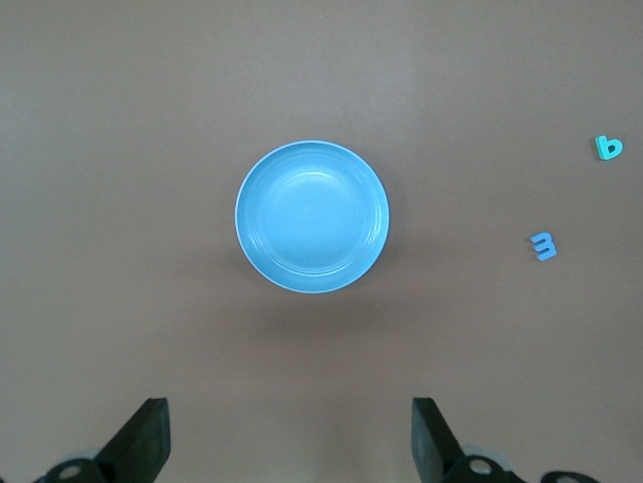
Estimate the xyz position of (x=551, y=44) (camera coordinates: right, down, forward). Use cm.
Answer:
(27.9, -24.0, 50.5)

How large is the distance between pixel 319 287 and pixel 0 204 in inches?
17.89

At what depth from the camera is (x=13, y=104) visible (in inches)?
21.04

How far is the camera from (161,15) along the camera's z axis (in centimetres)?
50.9

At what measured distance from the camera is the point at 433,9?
19.72 inches

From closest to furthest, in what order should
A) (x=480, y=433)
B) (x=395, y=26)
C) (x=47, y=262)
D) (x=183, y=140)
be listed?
(x=395, y=26) < (x=183, y=140) < (x=47, y=262) < (x=480, y=433)

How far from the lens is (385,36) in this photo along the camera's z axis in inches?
20.01

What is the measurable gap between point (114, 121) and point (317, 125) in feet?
0.870

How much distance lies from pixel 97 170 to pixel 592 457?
83.2 cm

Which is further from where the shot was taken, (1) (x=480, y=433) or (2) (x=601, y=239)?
(1) (x=480, y=433)

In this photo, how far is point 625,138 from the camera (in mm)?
525

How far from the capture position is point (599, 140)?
0.521 m

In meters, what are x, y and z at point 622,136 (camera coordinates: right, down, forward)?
(0.381, -0.133, 0.524)

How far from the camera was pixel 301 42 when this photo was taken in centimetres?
51.2

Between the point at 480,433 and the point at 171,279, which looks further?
the point at 480,433

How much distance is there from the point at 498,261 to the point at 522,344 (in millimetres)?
130

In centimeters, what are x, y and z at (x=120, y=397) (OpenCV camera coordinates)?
(-30.7, 23.8, 61.6)

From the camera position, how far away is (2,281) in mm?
583

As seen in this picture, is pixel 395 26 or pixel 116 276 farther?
pixel 116 276

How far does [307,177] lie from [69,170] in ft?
1.054

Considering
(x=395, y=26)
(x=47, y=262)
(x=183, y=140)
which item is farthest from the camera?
(x=47, y=262)

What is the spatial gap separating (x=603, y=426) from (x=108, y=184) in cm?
79.1

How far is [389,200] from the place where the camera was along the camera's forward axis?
1.796 feet
